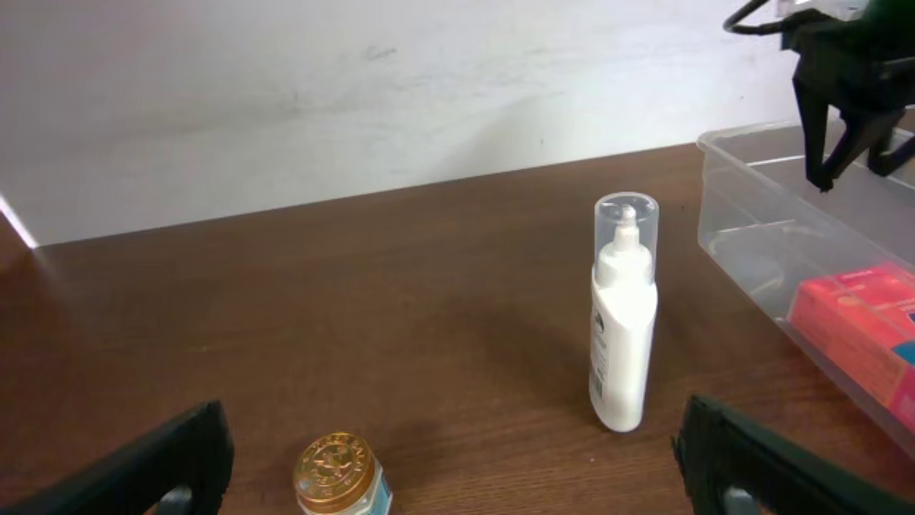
the jar left-right relation to gripper = left
Euclidean distance to the container @ <789, 235> from fingertips (millimeters) = 302
the red-orange box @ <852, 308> left or right of hand = right
forward reach from the fingertips to the red-orange box (millimeters) = 153
the bottle @ <624, 291> offset from the gripper tips along pointing direction (millimeters) = 125
